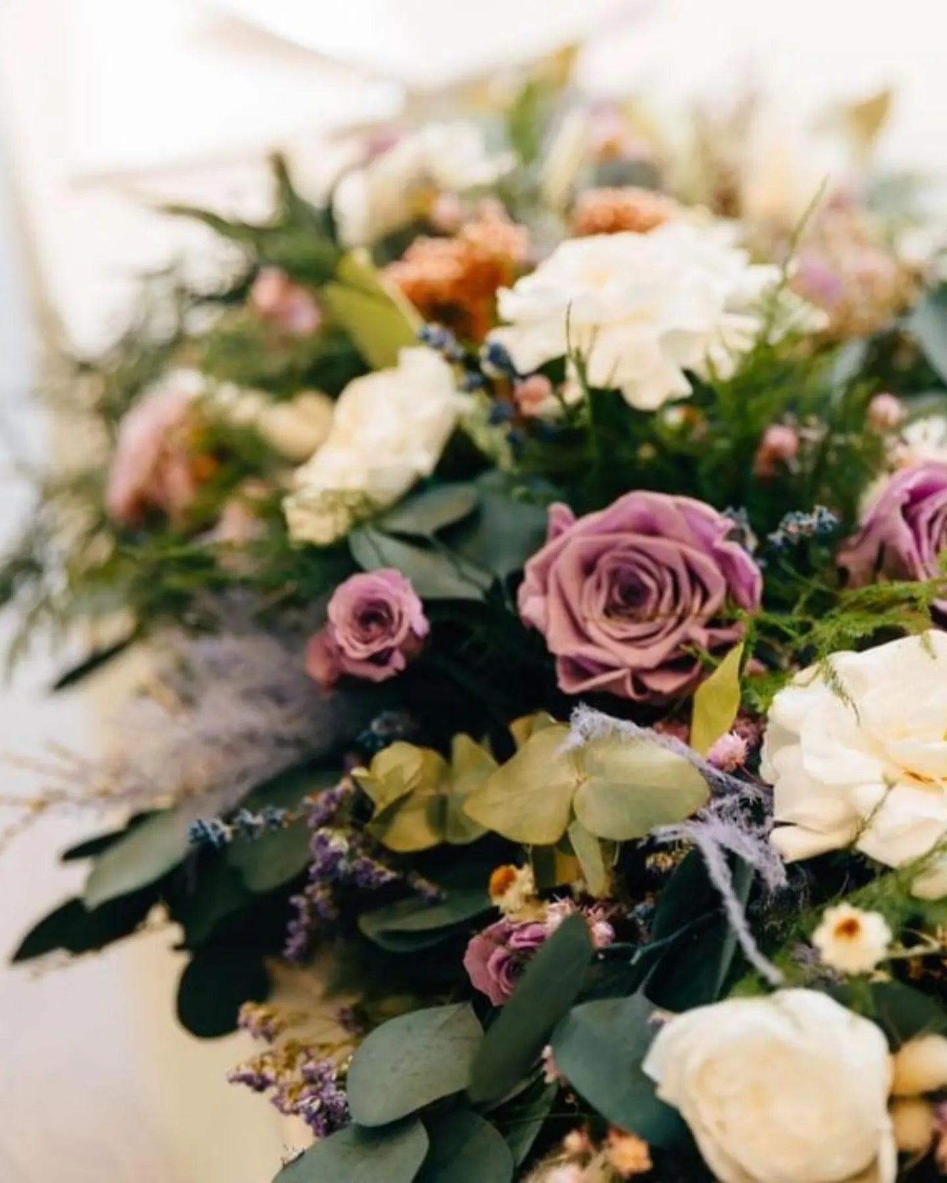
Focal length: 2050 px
Tell which of the green leaf at x=533, y=1011 and the white carnation at x=640, y=307 is physically bigger. white carnation
Work out which of the yellow green leaf at x=634, y=788 and the blurred rose at x=159, y=453 is closer to the camera. yellow green leaf
will need to grip the orange dried flower at x=463, y=271, how wide is it
Give it in cm. Just the number. 3.9
Give me the width of the purple rose at x=637, y=594, please. Give it in cm. Just the number. 5.2
